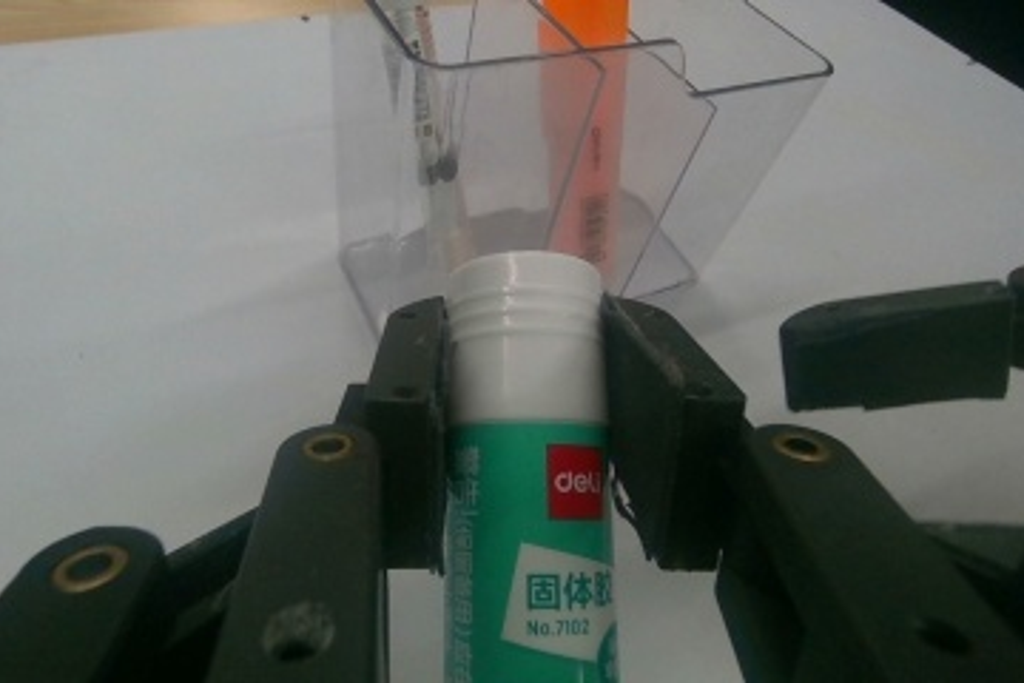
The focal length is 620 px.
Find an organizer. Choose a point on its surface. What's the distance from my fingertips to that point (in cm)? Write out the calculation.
Where the fingertips would meet: at (516, 352), depth ≈ 11.2 cm
Organizer: at (530, 140), depth ≈ 13.7 cm
Forward = object depth − fingertip depth = 13.7 − 11.2 = 2.5 cm
Right of the fingertips ≈ 0.6 cm
Down from the fingertips ≈ -4.7 cm
Total distance = √(forward² + right² + down²) = √(2.5² + 0.6² + (-4.7)²) = 5.4 cm
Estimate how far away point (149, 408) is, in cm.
17.6
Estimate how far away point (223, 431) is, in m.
0.174
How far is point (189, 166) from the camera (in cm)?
24.1
